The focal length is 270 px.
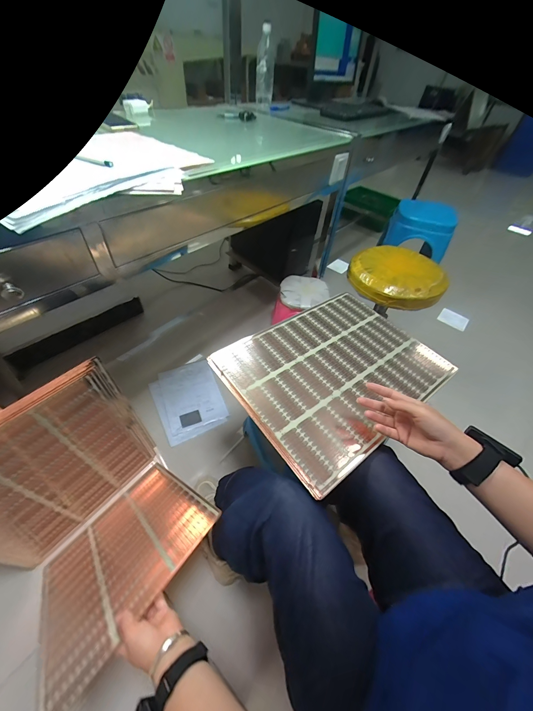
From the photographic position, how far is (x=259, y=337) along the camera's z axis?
0.626 metres

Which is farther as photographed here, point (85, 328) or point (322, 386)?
point (85, 328)

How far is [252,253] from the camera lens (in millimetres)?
1423

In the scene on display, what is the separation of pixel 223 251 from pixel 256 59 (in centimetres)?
75.6

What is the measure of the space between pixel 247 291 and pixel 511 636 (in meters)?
1.392

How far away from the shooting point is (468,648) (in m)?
0.232

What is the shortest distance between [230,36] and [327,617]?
1.567m

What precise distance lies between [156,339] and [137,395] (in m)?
0.275

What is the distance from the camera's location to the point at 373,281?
858 millimetres

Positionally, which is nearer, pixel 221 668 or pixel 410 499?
pixel 410 499

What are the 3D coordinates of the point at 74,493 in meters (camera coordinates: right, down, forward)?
(-0.542, 0.388, 0.755)

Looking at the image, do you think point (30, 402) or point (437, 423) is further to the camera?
point (30, 402)

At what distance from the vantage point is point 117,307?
119.2cm

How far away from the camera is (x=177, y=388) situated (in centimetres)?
105.3

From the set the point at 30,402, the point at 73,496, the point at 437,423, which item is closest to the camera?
the point at 437,423

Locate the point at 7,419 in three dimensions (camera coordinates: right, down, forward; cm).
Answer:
(-46.7, 11.6, 48.3)

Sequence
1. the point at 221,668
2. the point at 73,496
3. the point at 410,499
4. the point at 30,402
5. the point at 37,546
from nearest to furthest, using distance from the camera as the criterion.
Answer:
the point at 410,499 → the point at 30,402 → the point at 221,668 → the point at 37,546 → the point at 73,496

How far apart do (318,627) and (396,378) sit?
1.445ft

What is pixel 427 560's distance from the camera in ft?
1.344

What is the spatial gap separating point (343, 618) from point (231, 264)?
1.511 m

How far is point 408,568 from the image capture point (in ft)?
1.421

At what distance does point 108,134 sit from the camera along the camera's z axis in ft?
2.142

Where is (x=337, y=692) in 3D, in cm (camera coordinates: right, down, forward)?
(8.8, 41.7, 33.1)
